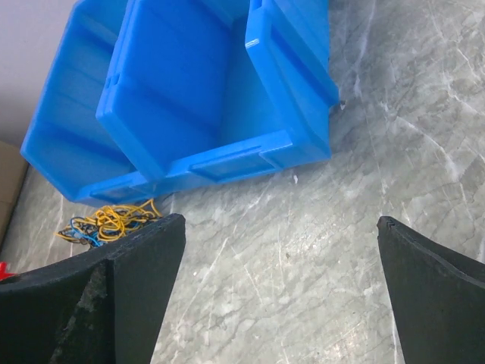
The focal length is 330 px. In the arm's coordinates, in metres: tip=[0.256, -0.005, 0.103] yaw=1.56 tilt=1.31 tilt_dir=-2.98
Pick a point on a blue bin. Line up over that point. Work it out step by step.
Blue bin: pixel (189, 96)
Where the gripper would land: (361, 254)
Error right in the image ≈ -0.144 m
Error up in the image ≈ 0.156 m
Image right, in the arm's axes = (cos(yaw), sin(yaw)) = (cos(1.56), sin(1.56)) = (0.011, 1.000)
Image up, in the arm's axes = (-sin(yaw), cos(yaw)) = (-1.000, 0.011)
Move = error right · image right + error up · image up = -0.144 · (0.011, 1.000) + 0.156 · (-1.000, 0.011) = (-0.158, -0.142) m
Goal = tip + move = (0.256, -0.005) + (-0.158, -0.142) = (0.098, -0.147) m
Distance to move = √((-0.158)² + (-0.142)²) = 0.212 m
Lined up before moving (within 0.02 m)? 0.212 ≥ 0.02, so no
